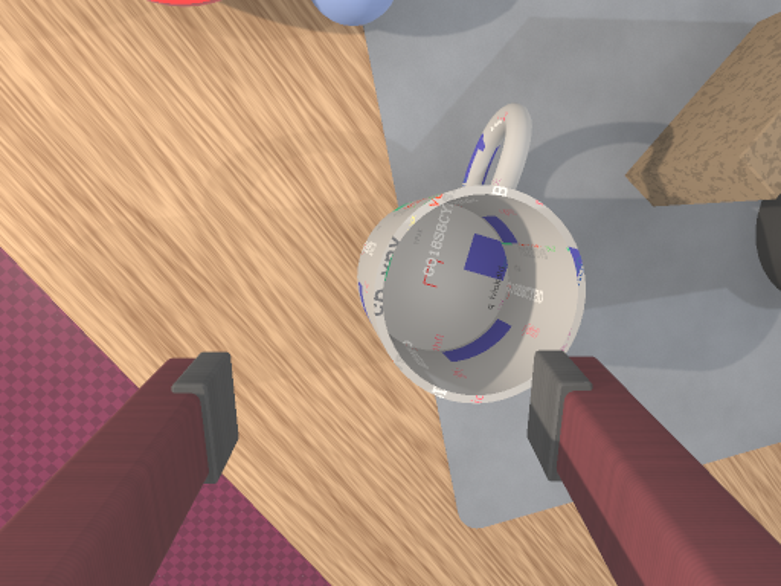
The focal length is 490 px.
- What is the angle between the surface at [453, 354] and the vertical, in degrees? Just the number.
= 2
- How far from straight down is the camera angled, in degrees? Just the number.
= 11
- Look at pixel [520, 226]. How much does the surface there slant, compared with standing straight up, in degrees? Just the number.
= 0
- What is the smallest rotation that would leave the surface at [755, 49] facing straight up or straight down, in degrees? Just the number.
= 90
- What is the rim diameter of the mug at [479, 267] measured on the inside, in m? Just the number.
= 0.08
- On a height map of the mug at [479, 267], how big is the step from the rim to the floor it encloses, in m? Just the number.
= 0.07
